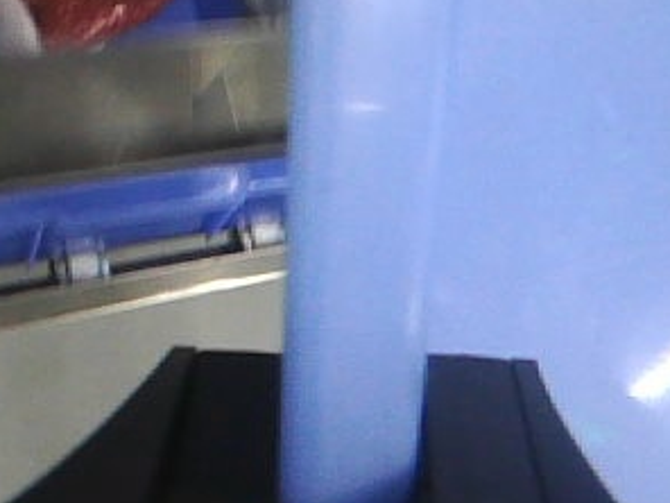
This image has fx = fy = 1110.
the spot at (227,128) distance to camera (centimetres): 36
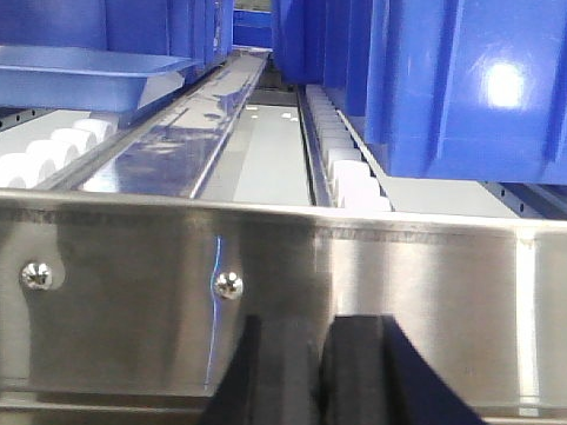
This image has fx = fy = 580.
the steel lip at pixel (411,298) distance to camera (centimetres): 19
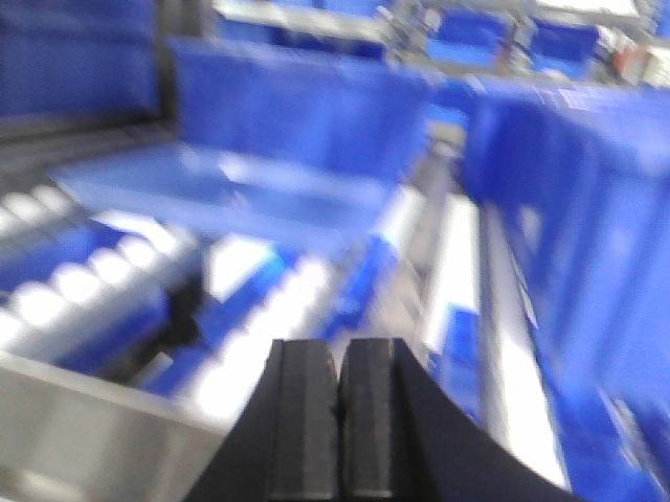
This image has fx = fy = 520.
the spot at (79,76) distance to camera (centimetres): 86
